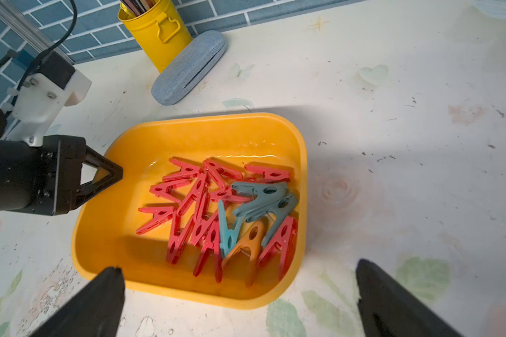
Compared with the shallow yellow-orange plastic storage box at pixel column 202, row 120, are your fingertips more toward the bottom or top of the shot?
bottom
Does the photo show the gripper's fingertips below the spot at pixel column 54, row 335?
no
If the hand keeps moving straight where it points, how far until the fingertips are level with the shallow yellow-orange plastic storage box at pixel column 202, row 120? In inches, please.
8.2 inches
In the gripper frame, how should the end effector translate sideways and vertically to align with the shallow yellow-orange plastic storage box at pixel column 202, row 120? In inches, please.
1.5 inches left, 1.1 inches down
